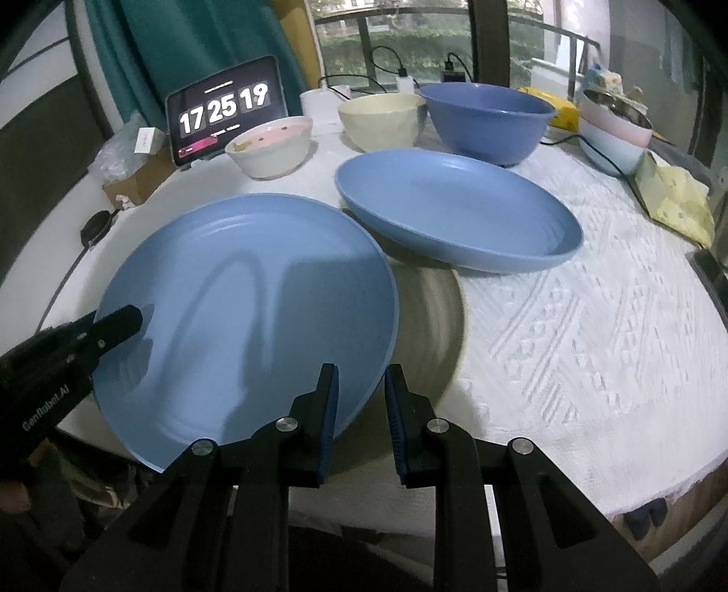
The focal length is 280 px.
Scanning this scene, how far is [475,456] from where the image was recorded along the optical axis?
0.200ft

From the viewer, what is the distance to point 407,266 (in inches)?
7.28

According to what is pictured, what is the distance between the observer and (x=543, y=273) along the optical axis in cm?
17.6

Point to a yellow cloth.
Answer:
(678,201)

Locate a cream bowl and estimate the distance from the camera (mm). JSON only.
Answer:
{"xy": [380, 121], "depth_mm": 273}

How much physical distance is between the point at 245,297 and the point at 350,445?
0.116m

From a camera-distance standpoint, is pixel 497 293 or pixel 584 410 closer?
pixel 584 410

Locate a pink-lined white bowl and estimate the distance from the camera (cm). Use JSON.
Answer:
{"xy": [271, 146], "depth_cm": 27.8}

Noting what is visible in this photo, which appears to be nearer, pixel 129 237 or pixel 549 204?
pixel 549 204

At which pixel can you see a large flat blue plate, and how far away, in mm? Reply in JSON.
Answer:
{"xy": [246, 310], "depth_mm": 172}

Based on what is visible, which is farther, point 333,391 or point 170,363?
point 170,363

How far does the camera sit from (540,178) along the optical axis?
254 mm

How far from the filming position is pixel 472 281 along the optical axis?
0.183m

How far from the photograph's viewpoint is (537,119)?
0.187 m

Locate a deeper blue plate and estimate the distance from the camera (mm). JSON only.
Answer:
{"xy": [455, 214], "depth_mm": 216}

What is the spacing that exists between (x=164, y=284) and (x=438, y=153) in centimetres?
27.1

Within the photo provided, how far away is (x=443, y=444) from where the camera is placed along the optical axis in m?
0.068

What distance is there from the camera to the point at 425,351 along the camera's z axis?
152mm

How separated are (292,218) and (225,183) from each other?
23.9cm

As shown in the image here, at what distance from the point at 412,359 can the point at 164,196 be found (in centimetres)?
49.6

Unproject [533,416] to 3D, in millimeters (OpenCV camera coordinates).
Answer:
(94, 64, 120)

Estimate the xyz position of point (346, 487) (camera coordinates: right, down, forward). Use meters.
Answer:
(-0.007, 0.095, 0.117)

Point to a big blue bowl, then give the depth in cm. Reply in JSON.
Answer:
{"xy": [487, 121], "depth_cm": 20.6}
